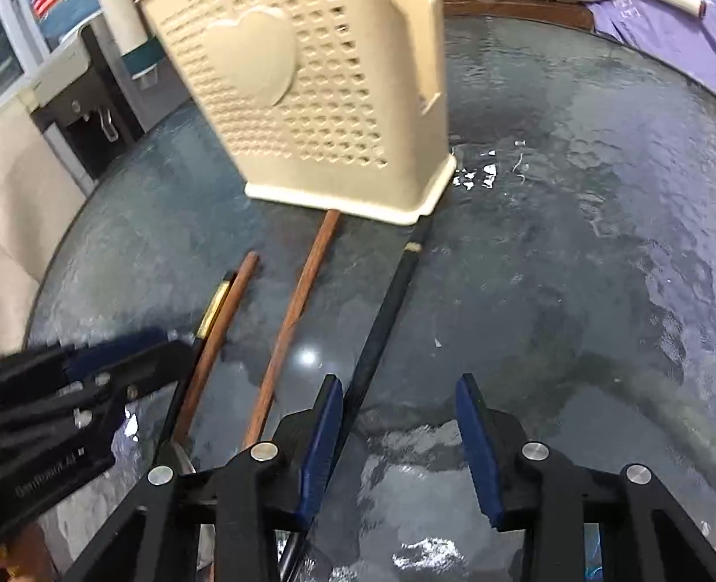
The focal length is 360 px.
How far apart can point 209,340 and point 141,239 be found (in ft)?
0.48

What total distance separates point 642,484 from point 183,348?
175mm

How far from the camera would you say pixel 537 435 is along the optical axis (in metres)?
0.11

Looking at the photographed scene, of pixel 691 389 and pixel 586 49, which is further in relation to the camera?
pixel 586 49

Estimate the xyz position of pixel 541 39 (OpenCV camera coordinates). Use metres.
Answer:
(0.214, -0.309, 0.314)

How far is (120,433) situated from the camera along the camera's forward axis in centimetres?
15.6

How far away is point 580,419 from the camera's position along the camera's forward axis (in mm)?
108

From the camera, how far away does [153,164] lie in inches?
13.21

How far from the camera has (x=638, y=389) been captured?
10.5 centimetres

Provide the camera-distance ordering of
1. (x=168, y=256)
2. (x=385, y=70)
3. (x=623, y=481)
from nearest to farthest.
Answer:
(x=623, y=481)
(x=385, y=70)
(x=168, y=256)

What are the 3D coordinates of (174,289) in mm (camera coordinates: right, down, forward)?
(-115, -1, 204)

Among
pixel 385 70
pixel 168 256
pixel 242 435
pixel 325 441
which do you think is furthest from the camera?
pixel 168 256

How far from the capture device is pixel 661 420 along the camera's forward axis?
94 mm

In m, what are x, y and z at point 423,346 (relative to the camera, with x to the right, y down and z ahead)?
(0.026, 0.023, 0.142)

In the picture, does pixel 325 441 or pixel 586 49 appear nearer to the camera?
pixel 325 441

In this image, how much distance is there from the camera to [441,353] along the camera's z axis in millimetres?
139

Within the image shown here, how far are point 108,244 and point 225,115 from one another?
18.9 cm

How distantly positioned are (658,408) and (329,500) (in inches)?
5.23

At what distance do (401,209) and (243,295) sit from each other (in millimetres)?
93

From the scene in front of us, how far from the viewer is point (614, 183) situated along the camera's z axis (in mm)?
163

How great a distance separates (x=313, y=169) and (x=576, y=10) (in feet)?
2.11

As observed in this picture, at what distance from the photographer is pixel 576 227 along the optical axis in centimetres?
15.4

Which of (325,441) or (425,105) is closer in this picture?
(325,441)
